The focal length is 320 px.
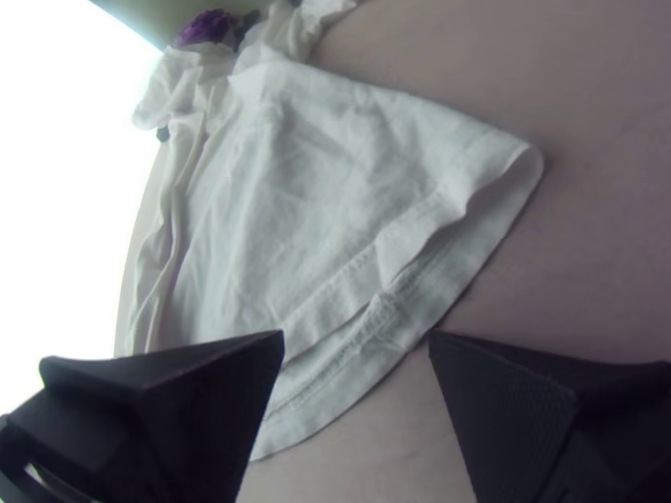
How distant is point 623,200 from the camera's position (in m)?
0.076

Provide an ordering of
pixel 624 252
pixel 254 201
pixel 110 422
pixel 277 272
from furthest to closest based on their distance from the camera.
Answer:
pixel 254 201 → pixel 277 272 → pixel 624 252 → pixel 110 422

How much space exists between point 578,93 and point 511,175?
0.186 ft

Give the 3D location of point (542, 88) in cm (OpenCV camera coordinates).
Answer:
(9.2, -7.4, 10.9)

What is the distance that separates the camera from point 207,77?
1.224 feet

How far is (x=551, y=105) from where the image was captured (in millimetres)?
104

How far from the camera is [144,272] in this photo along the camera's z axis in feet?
0.893

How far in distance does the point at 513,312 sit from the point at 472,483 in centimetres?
5.5

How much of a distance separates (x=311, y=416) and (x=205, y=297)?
11.0 centimetres

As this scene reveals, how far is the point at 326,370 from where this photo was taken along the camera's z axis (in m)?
0.121

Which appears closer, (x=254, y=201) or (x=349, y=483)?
(x=349, y=483)

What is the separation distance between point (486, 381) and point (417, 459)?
0.044 meters

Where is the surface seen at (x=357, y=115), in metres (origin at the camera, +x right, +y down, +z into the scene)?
(0.011, -0.072, 0.158)

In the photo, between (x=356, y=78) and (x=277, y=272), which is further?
(x=356, y=78)

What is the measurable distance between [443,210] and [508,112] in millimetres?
58

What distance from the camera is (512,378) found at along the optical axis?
0.058 metres

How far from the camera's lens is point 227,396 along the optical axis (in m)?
0.068

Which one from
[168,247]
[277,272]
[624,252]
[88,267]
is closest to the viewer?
[624,252]

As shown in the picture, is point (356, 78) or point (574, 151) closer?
point (574, 151)

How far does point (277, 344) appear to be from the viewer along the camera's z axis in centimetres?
9.8

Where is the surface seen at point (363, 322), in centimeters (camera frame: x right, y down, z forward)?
(1.1, 2.7, 11.9)

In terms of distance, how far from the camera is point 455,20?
160 mm

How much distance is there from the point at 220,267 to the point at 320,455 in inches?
4.88
